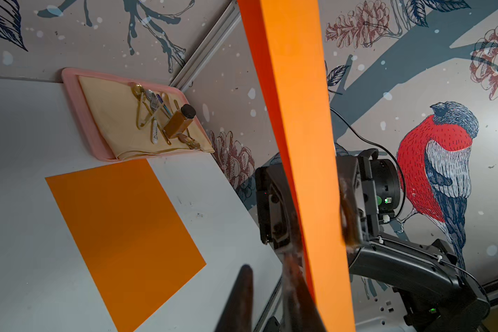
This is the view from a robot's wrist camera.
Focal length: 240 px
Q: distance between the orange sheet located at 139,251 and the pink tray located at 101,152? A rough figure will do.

224 mm

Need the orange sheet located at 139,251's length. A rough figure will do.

I'd put the orange sheet located at 139,251 at 291 mm.

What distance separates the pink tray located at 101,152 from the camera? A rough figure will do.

I'd estimate 531 mm.

